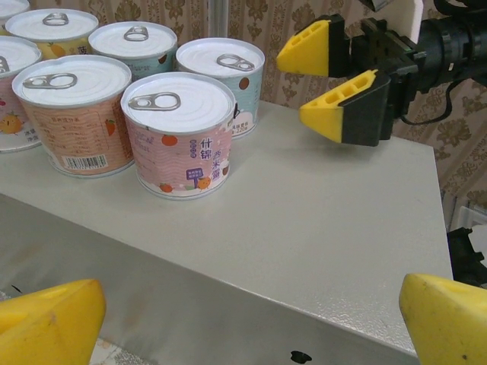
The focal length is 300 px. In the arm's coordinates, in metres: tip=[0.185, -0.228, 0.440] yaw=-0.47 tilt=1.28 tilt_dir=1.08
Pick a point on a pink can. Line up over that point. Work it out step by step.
Pink can: at (19, 53)
Where the gripper would land: (238, 364)
Offset right in the image ~ -0.177 m
Offset up in the image ~ 0.189 m
Image right, in the arm's axes = (cos(yaw), sin(yaw)) = (cos(-0.47), sin(-0.47)) = (0.892, -0.453)
Image up, in the arm's axes = (-sin(yaw), cos(yaw)) = (0.453, 0.892)
Move = offset right * image right + offset up * image up = -0.177 * (0.892, -0.453) + 0.189 * (0.453, 0.892) = (-0.072, 0.249) m
New position = tip + move = (0.185, -0.228) + (-0.072, 0.249) = (0.113, 0.021) m
Distance to move = sqrt((-0.072)**2 + 0.249**2) = 0.259 m
Lined up before moving (within 0.02 m)? 0.259 >= 0.02, so no
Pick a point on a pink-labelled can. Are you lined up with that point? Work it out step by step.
Pink-labelled can: at (178, 112)
Where the gripper would land: (238, 364)
Offset right in the image ~ -0.046 m
Offset up in the image ~ 0.127 m
Image right, in the arm's axes = (cos(yaw), sin(yaw)) = (cos(-0.47), sin(-0.47)) = (0.892, -0.453)
Image up, in the arm's axes = (-sin(yaw), cos(yaw)) = (0.453, 0.892)
Move = offset right * image right + offset up * image up = -0.046 * (0.892, -0.453) + 0.127 * (0.453, 0.892) = (0.016, 0.134) m
New position = tip + move = (0.185, -0.228) + (0.016, 0.134) = (0.201, -0.094) m
Distance to move = sqrt(0.016**2 + 0.134**2) = 0.135 m
Lined up (within 0.02 m)? 0.135 >= 0.02, so no
